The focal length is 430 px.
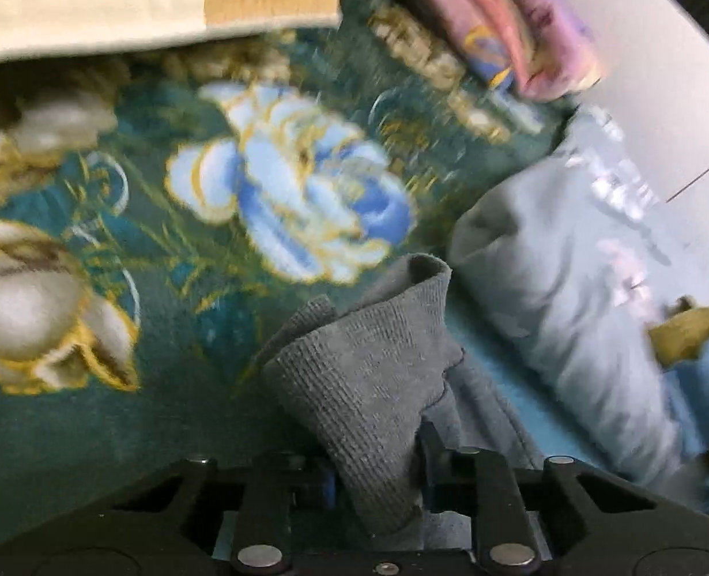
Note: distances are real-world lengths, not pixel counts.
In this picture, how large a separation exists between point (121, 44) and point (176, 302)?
150 mm

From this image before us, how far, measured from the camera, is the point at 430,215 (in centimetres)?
36.7

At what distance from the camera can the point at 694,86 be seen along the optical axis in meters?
1.030

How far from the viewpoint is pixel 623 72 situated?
1.174 m

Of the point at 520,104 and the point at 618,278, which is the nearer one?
the point at 618,278

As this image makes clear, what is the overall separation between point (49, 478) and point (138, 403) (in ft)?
0.186

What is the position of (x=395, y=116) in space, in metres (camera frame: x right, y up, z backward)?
(0.041, 0.185, -0.434)

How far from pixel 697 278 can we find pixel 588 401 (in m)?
0.781

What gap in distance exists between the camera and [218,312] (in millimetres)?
222

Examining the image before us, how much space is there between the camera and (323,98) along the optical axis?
1.254 feet

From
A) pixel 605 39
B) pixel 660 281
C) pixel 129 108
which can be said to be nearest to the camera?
pixel 129 108

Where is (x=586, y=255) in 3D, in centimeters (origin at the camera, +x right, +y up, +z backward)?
(19.2, 3.0, -32.0)

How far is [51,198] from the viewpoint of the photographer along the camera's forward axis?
0.199m

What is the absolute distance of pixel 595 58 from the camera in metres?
0.692

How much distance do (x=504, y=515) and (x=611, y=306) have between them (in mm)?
302

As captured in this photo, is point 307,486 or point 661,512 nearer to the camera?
point 661,512

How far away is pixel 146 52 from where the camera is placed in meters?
0.294

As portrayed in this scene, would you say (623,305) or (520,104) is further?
(520,104)

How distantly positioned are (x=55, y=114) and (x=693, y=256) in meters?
1.249

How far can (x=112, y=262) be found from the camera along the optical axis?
20.3cm

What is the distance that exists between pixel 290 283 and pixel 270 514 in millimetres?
192

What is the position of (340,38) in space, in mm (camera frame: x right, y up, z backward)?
(-23, 317, -478)

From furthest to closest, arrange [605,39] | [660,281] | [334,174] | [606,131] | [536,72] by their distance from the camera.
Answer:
1. [605,39]
2. [606,131]
3. [536,72]
4. [660,281]
5. [334,174]
